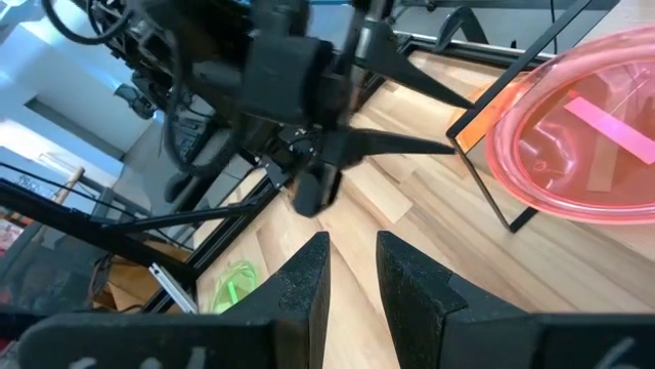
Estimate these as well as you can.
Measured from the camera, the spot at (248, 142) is 26.8 inches away.
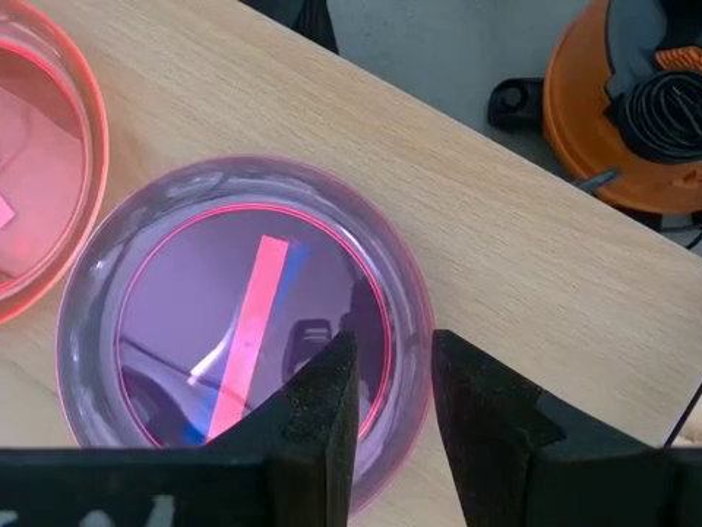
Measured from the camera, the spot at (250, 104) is 8.6 inches away.
